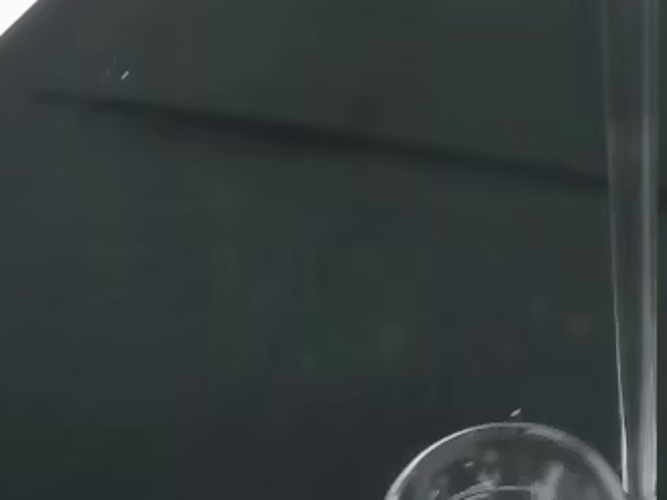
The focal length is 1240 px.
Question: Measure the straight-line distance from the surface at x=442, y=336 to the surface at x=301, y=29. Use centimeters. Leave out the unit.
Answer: 25.0

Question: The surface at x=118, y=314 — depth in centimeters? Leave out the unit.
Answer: 55.6

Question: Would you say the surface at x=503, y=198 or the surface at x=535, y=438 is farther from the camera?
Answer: surface at x=503, y=198

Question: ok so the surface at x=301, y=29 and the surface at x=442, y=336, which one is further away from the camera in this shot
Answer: surface at x=301, y=29

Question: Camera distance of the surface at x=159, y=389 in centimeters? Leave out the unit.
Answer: 52.1

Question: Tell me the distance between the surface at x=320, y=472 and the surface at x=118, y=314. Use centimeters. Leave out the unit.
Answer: 13.2

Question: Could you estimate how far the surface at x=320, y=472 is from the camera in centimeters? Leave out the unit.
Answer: 47.7

